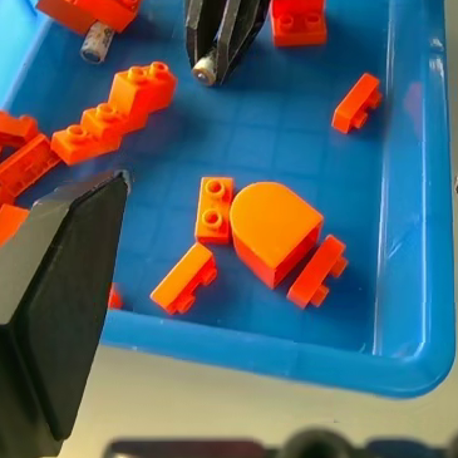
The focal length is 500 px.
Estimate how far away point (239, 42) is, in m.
0.25
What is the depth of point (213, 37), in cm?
26.0
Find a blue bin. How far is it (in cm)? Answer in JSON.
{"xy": [380, 336], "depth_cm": 19.5}
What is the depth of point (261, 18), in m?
0.24
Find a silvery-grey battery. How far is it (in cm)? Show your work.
Position in the image: (98, 37)
Opposite edges: (89, 62), (104, 23)
Span in the image = √((104 − 89)² + (62 − 23)²) = 42 px
Real span ≈ 2.3 cm
Depth = focal length × real span / span in the image = 500 × 2.3 / 42 = 27.4 cm
